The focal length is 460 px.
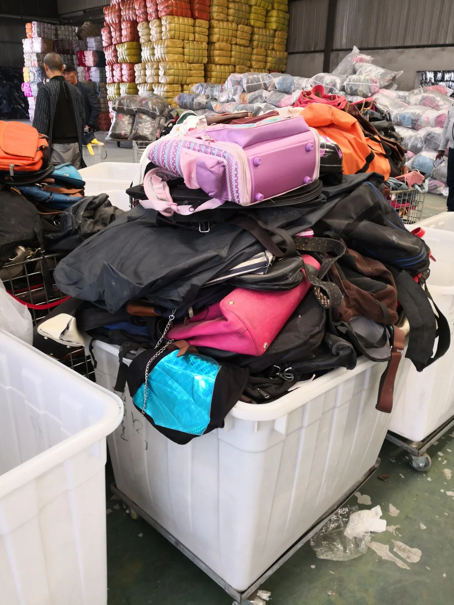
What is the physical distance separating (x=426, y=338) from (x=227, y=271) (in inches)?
21.8

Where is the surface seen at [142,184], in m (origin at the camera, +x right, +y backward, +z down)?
(-0.24, -1.29, -0.33)

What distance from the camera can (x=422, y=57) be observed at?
7793 millimetres

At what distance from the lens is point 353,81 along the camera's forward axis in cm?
630

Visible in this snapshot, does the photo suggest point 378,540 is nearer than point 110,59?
Yes

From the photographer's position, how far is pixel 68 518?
809 millimetres

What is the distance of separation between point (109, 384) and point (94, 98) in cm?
552

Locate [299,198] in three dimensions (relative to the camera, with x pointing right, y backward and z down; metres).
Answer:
(0.18, -1.12, -0.25)

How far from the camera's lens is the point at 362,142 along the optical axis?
68.1 inches

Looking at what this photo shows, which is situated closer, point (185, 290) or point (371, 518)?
point (185, 290)

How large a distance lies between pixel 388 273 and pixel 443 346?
0.83 feet

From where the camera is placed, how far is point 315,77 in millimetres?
6578

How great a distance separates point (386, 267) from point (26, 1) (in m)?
17.0

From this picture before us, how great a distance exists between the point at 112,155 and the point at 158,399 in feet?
24.1

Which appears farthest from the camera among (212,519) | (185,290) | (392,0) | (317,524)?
(392,0)

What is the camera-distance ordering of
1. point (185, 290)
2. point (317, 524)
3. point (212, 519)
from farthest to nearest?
point (317, 524)
point (212, 519)
point (185, 290)

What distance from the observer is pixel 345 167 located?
1.71 meters

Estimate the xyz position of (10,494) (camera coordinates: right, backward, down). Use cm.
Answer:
(-32, -68, 28)

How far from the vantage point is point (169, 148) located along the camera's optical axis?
111 cm

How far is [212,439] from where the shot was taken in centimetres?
104

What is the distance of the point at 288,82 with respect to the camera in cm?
674

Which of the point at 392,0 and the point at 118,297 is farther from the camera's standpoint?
the point at 392,0

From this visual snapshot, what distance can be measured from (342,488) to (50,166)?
1.38 meters
